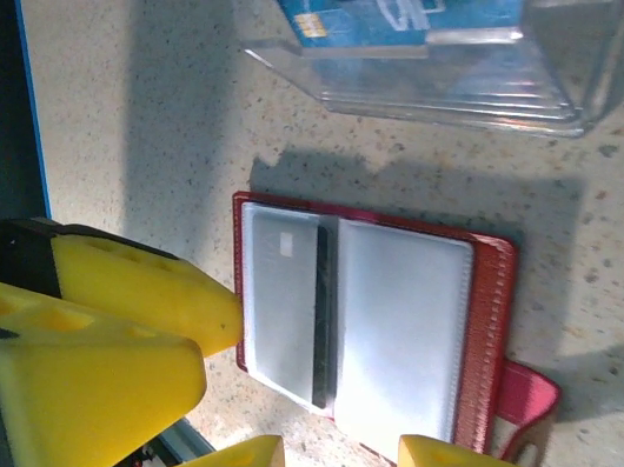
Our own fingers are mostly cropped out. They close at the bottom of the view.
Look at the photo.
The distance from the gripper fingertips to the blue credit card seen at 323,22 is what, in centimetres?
13.1 cm
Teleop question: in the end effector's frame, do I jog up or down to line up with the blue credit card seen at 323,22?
up
